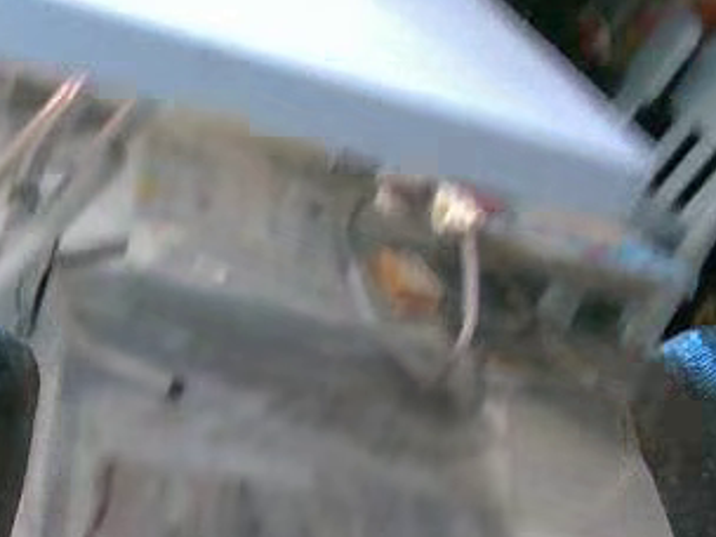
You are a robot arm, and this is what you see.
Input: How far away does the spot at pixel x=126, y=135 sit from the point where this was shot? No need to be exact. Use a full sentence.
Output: The camera is separated from the spot at pixel x=126, y=135 by 75 cm.
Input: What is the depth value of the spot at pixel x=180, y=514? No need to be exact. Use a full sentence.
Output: The spot at pixel x=180, y=514 sits 118 cm from the camera.
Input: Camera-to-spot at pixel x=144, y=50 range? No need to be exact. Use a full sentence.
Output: In camera coordinates, the spot at pixel x=144, y=50 has a depth of 48 cm.
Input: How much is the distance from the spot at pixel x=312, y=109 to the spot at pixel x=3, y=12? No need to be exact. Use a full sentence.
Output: As the crow flies, the spot at pixel x=312, y=109 to the spot at pixel x=3, y=12 is 16 cm.
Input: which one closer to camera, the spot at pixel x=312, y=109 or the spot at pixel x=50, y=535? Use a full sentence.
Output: Looking at the spot at pixel x=312, y=109 and the spot at pixel x=50, y=535, the camera sits closer to the spot at pixel x=312, y=109.
